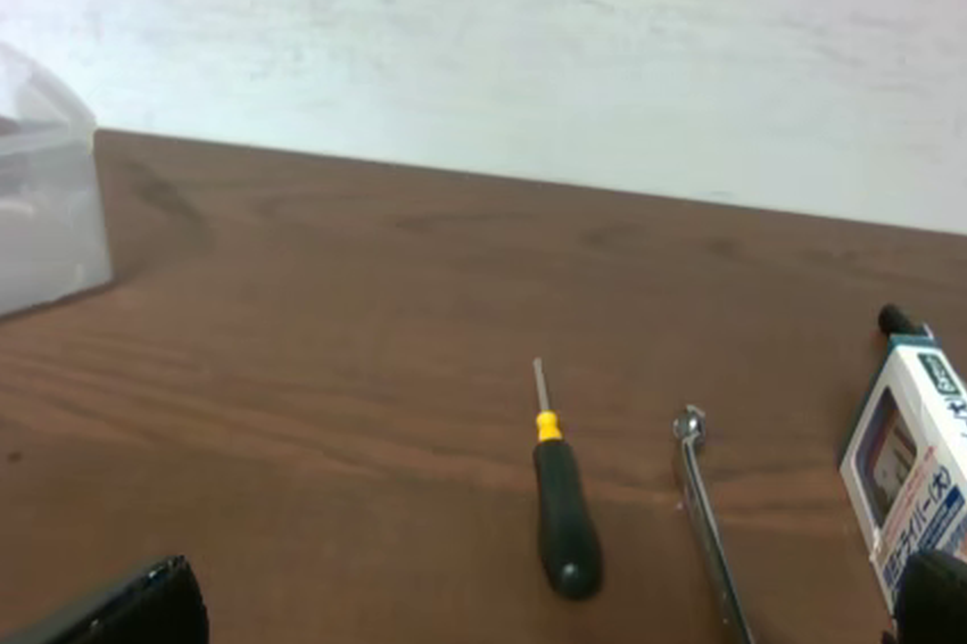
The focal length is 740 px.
the thin metal wrench at (706, 526) side relative to gripper (left/right) = Right.
the box at (934, 483) along-axis offset from the fingertips = 155 mm.
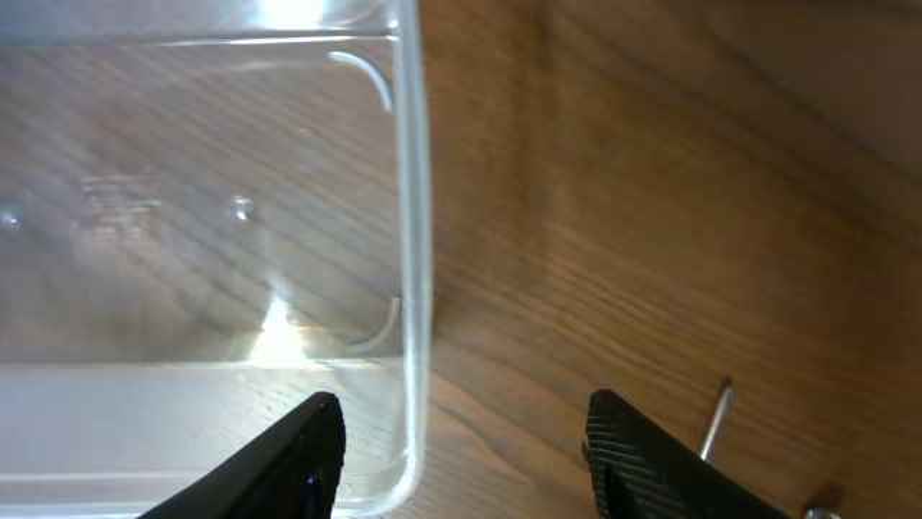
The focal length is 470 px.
the container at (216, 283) side relative to gripper (left/right) = Left.
the container along-axis offset from the fingertips = 138 mm.
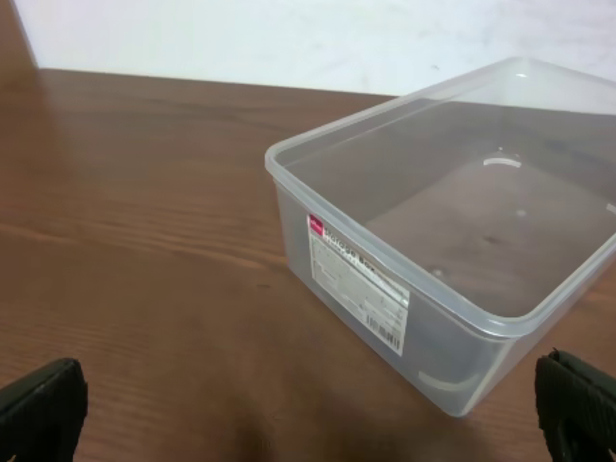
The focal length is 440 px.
the container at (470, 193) side relative to gripper (left/right) = Right.
the container along-axis offset from the fingertips = 319 mm.
